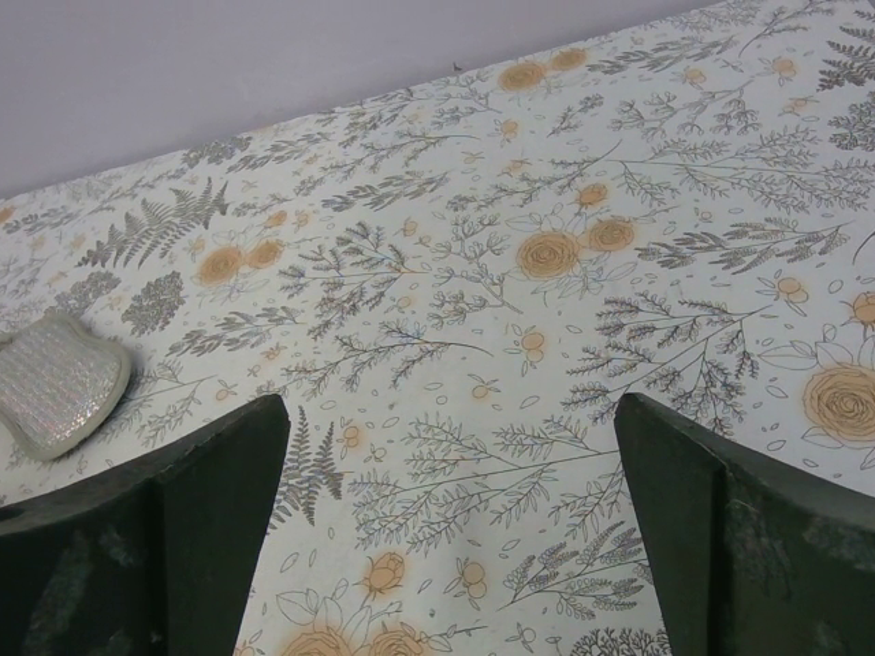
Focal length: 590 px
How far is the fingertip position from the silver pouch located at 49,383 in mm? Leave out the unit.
396
